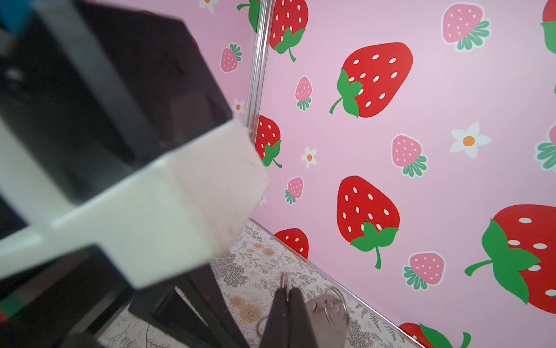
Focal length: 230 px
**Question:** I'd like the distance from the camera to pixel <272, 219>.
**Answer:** 82.9 cm.

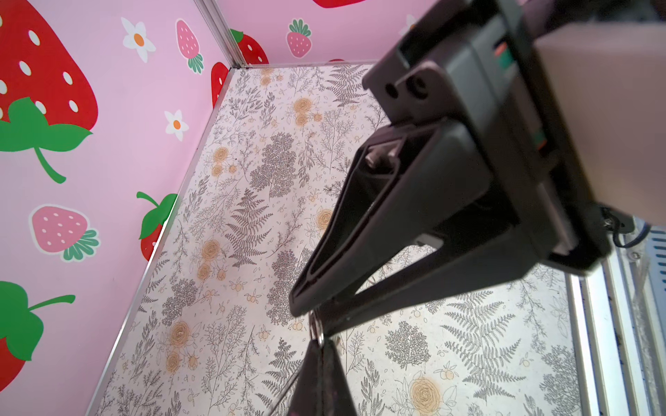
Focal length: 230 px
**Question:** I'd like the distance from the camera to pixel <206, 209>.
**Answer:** 50.1 cm.

